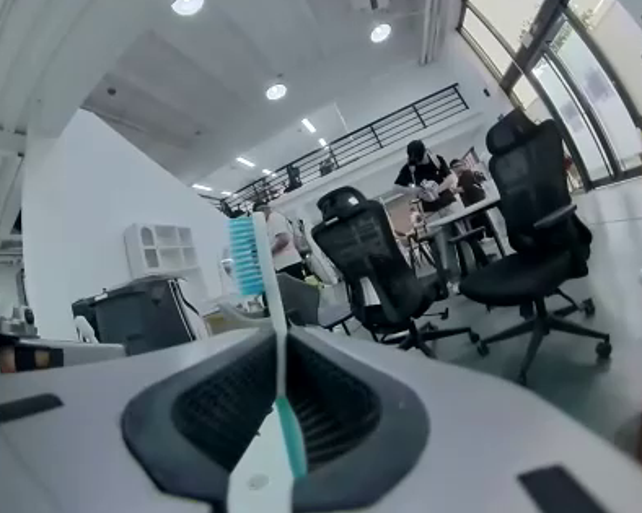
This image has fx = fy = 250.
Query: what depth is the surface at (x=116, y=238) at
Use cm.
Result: 233.2 centimeters.
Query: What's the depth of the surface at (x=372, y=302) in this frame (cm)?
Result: 134.0 centimeters.
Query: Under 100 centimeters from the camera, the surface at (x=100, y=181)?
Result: No.
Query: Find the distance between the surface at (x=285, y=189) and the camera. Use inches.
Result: 267.3 inches.
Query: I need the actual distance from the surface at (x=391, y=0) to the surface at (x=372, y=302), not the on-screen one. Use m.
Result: 6.293 meters.
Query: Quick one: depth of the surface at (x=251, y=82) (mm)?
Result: 5043 millimeters.
